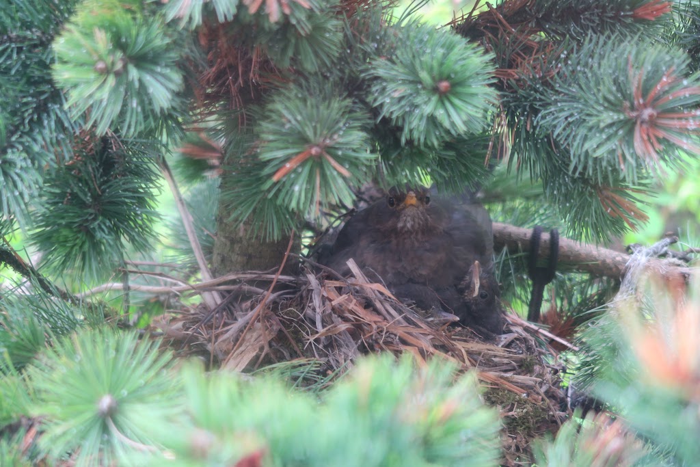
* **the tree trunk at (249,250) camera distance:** 23.3 in
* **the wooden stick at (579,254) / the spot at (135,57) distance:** 16.6 in
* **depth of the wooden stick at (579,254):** 27.4 in
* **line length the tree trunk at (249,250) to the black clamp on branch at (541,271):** 10.3 in
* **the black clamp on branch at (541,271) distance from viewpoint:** 27.9 in
